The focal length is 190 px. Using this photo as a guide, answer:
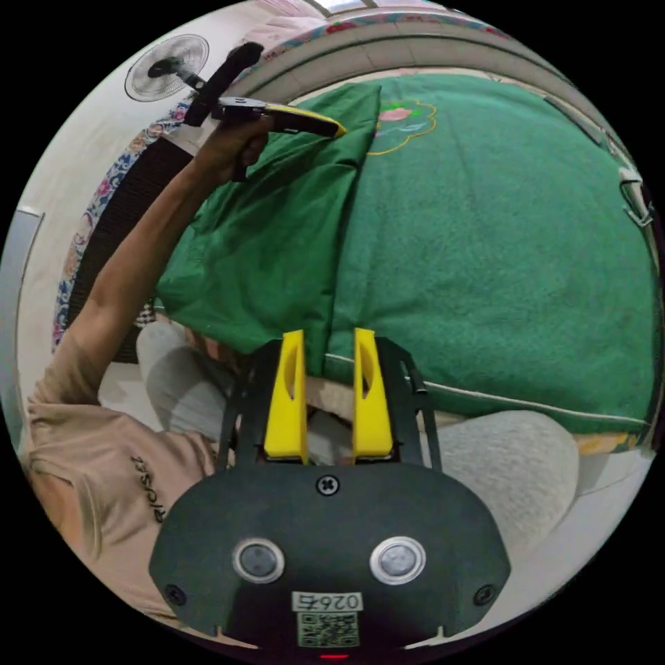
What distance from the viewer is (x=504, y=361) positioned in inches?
4.53

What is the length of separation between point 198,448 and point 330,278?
350 mm

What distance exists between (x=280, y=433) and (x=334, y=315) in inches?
5.59

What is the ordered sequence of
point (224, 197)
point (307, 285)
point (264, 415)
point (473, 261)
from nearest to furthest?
point (264, 415), point (473, 261), point (307, 285), point (224, 197)

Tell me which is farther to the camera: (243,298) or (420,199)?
(243,298)

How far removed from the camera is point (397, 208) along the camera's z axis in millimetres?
182

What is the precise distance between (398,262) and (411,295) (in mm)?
36

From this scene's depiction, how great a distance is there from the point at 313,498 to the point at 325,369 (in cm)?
15.1

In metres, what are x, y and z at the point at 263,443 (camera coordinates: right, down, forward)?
(-0.025, 0.039, 0.061)

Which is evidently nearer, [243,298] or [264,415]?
[264,415]

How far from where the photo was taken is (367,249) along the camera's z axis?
0.192m

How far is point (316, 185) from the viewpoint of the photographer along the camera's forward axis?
0.214 metres

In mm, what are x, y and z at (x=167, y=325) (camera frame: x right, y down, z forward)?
(-389, -24, 358)

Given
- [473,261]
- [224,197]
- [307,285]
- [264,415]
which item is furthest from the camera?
[224,197]

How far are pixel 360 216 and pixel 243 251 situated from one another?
0.179 m

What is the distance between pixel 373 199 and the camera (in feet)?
0.649

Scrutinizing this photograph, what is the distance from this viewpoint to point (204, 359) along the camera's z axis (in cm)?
39.8

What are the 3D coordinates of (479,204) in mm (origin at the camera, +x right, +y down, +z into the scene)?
(152, -135, 137)

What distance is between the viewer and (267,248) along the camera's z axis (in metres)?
0.236

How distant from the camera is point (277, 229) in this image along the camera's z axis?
0.236 meters

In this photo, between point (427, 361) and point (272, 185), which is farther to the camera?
point (272, 185)

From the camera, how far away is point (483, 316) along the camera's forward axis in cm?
13.1

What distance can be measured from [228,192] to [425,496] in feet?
1.663
